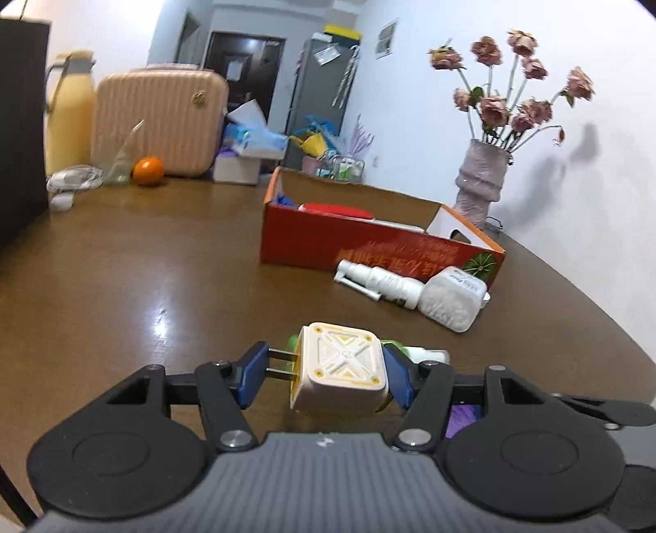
Q: What's nearer the camera in this picture, the red cardboard box seen at <369, 242> or pixel <288, 419>?
A: pixel <288, 419>
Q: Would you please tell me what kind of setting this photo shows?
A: It shows an indoor room with white walls and a brown table with various items on it.
Q: Say the depth of the cream plug adapter seen at <340, 369>.
A: around 125 millimeters
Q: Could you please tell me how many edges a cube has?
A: Twelve edges
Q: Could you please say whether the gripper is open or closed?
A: Closed around a plug adapter
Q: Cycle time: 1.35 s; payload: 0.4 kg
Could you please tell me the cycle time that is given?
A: The cycle time given is 1.35 s.
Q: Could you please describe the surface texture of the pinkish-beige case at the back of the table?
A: It has a ribbed surface with raised vertical lines.
